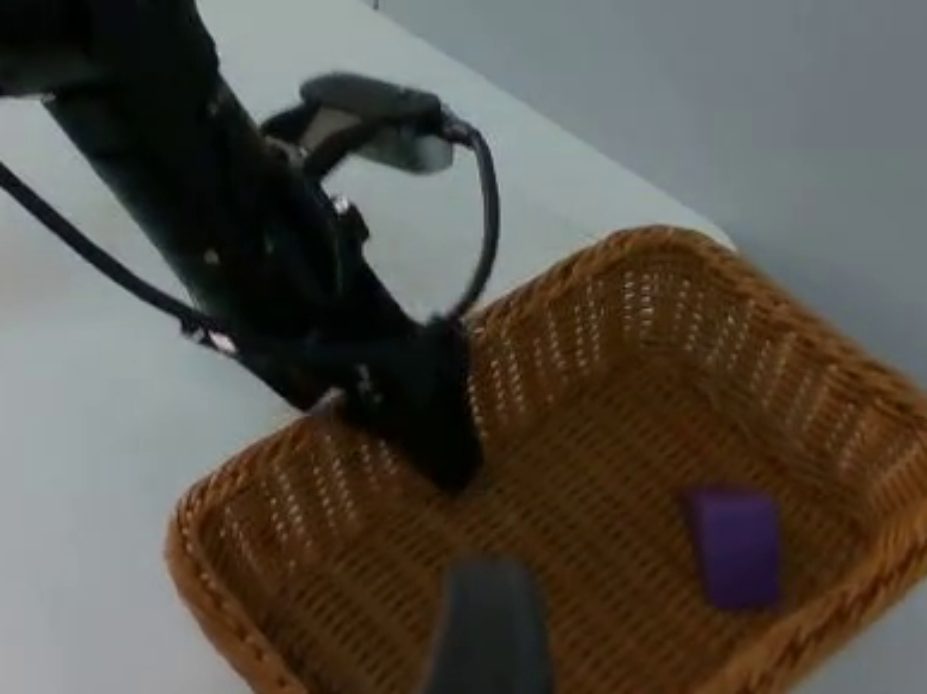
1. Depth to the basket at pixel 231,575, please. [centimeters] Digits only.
58.6
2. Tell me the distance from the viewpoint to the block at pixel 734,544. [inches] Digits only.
24.2
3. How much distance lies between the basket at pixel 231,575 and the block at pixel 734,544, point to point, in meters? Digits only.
0.211
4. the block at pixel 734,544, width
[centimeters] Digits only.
3.6
